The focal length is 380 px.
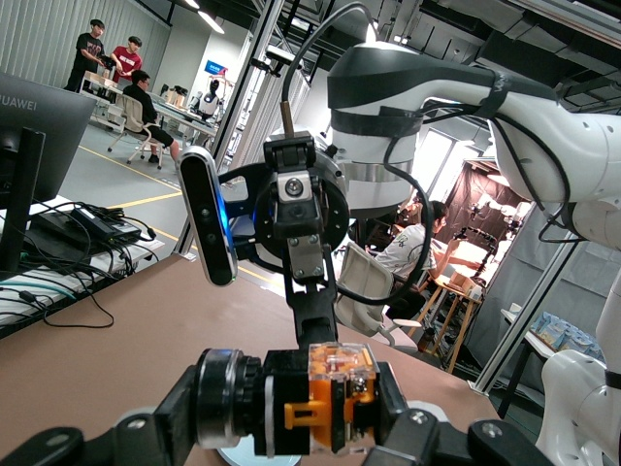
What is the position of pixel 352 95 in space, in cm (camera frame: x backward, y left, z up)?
(-35.3, -3.7, 13.3)

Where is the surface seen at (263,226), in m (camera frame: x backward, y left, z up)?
(-0.285, 0.038, 0.008)

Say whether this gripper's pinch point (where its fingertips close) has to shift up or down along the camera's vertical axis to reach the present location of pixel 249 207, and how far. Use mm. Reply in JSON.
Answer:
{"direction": "up", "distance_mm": 85}

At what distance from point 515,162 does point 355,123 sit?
188 millimetres

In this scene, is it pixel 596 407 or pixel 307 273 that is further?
pixel 596 407

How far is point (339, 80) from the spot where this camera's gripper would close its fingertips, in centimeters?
28.8

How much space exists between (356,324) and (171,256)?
1.14 m

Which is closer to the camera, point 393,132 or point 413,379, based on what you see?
point 393,132

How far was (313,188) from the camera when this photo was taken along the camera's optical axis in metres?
0.26

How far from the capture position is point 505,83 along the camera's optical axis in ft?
1.19

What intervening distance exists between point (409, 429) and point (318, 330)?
157 millimetres

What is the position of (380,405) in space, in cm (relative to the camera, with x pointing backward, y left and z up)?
(-13.1, -2.4, -5.9)

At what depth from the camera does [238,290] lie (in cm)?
125.3

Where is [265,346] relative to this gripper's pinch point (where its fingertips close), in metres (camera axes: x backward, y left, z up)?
(-0.846, 0.119, -0.231)

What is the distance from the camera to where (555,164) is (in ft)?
1.30

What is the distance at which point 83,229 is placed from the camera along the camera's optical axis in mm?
1047

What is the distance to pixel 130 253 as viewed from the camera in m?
1.15

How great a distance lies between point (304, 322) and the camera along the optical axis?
26.5 cm

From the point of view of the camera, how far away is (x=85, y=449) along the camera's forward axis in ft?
0.35

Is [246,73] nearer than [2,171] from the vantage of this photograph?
No

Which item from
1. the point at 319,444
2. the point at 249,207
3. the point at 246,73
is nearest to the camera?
the point at 319,444

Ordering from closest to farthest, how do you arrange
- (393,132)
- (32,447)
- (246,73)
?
(32,447), (393,132), (246,73)

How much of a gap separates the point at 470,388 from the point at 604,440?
0.78 meters

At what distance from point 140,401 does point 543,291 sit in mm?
1456

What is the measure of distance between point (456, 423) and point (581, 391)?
51.7 cm

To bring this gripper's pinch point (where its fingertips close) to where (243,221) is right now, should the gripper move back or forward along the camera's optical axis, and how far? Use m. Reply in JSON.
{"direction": "forward", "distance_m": 0.134}

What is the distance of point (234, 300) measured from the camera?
1.17 meters
